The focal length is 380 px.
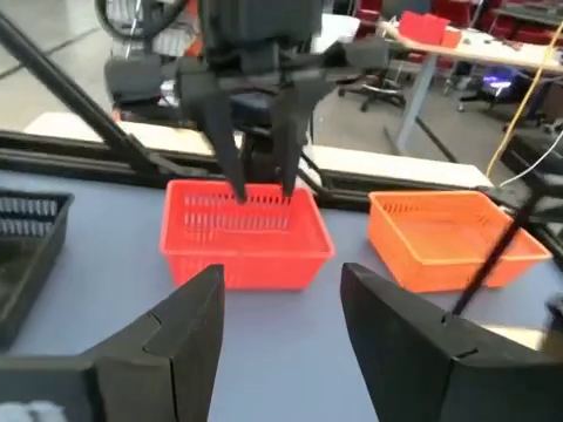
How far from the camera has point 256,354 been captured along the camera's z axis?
300 mm

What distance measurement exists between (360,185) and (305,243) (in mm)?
171

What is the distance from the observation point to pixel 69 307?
0.977 feet

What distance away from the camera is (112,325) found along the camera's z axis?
0.29m

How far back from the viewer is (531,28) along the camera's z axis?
320.4cm

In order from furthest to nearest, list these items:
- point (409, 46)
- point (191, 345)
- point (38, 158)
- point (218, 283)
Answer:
point (409, 46) > point (38, 158) > point (218, 283) > point (191, 345)

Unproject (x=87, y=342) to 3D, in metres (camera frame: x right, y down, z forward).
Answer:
(-0.149, 0.102, 0.276)

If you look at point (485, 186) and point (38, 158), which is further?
point (485, 186)

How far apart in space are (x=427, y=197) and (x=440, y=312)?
407 mm

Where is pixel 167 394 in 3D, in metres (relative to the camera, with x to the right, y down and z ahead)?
(-0.016, 0.026, 0.053)

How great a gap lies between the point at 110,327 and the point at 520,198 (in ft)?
1.81

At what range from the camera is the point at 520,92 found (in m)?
3.53

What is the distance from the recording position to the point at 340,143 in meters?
2.62

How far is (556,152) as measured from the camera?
258.6cm

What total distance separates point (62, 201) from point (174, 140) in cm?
23.9

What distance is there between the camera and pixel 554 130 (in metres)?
3.00

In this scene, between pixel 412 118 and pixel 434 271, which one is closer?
pixel 434 271

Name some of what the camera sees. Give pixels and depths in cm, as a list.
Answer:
- red basket (244, 235): 41.4 cm
